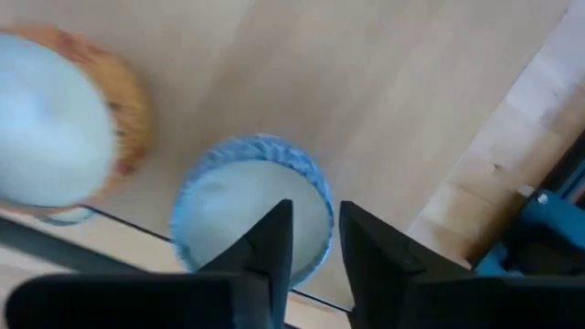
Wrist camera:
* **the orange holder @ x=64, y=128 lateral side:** left
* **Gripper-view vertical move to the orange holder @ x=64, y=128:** up
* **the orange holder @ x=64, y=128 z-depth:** 97 mm
